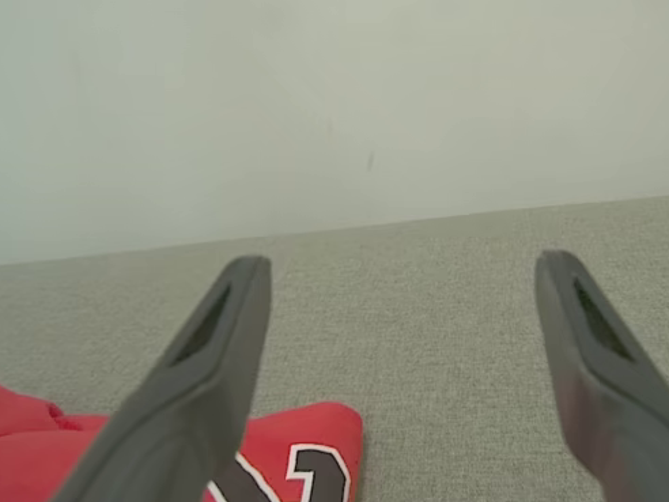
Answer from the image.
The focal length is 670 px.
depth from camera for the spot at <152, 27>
0.638m
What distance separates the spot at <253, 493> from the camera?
0.243m
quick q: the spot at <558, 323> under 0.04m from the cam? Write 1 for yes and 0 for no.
0
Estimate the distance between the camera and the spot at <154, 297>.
0.449m
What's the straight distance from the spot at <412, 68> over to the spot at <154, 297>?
0.307m
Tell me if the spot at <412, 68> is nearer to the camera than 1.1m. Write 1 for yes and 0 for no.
1
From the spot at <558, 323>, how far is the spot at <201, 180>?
0.635m
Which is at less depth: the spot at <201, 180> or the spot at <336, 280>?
the spot at <336, 280>
